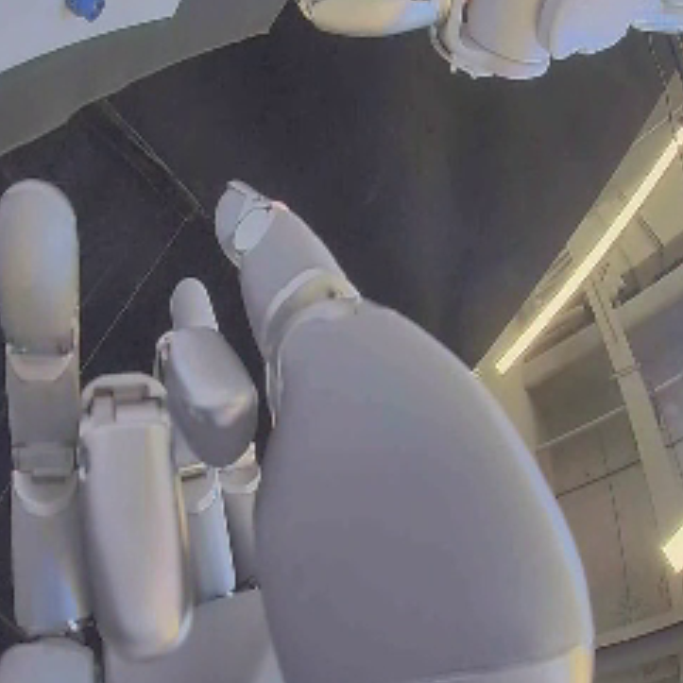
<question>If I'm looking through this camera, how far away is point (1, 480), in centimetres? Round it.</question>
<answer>48 cm</answer>
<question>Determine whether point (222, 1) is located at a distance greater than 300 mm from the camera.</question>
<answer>yes</answer>
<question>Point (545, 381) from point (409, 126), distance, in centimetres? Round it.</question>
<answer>230 cm</answer>
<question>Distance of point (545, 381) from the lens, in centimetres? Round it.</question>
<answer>271 cm</answer>
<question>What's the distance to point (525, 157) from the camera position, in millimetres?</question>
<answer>1108 mm</answer>
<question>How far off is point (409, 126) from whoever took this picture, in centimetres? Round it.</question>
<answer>102 cm</answer>
